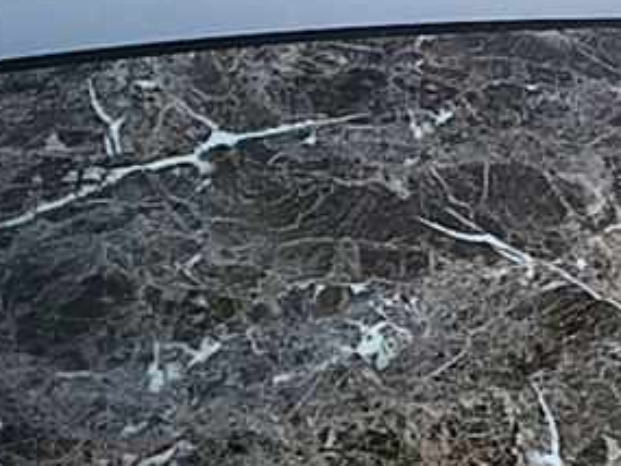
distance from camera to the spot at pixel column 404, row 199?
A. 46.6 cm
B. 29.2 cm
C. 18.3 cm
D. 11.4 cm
A
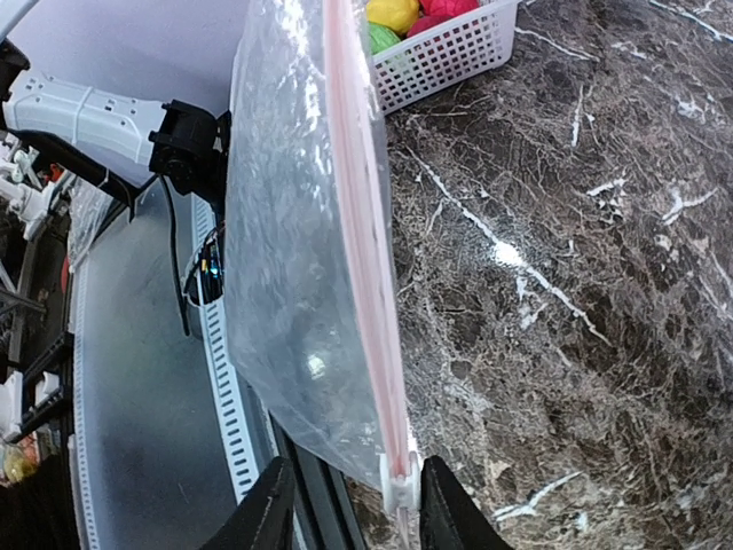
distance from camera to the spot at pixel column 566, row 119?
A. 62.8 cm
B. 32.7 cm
B
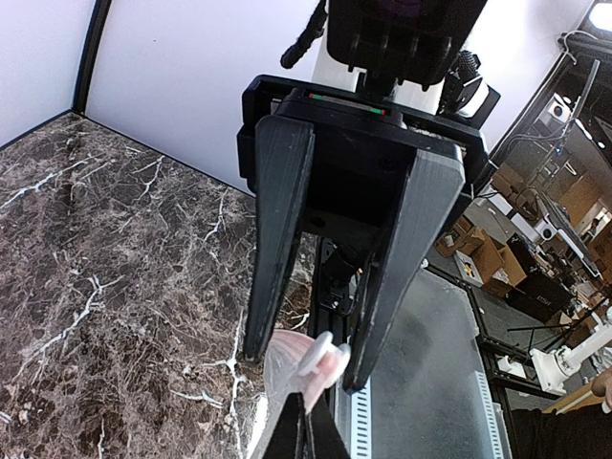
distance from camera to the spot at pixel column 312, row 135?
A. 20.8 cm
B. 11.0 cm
B
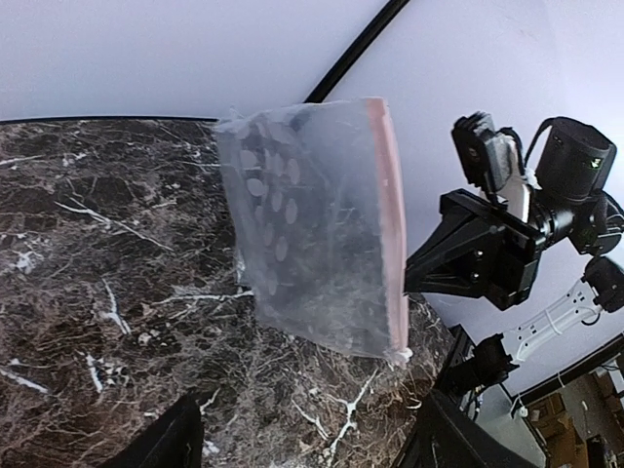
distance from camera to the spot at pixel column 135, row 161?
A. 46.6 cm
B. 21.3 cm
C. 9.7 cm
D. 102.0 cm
A
